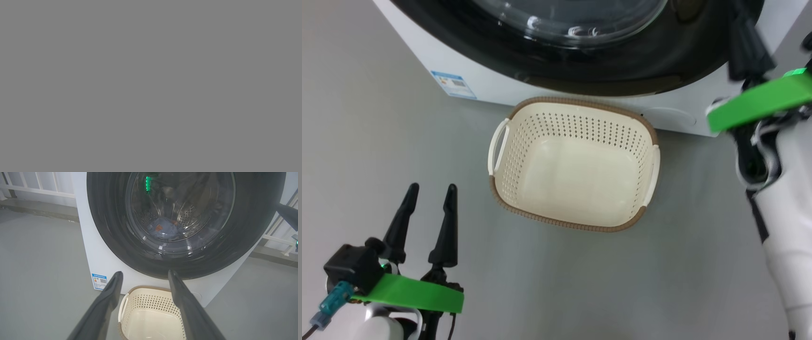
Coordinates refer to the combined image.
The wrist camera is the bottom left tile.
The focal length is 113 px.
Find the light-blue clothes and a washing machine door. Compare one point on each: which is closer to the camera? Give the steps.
Light-blue clothes: at (163, 230), depth ≈ 44.7 cm
Washing machine door: at (109, 218), depth ≈ 32.1 cm
Depths: 32.1 < 44.7
Answer: washing machine door
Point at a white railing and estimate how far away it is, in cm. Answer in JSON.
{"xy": [37, 190], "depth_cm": 90.6}
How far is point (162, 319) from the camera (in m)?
0.51
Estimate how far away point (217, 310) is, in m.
0.58
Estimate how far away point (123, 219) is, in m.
0.34
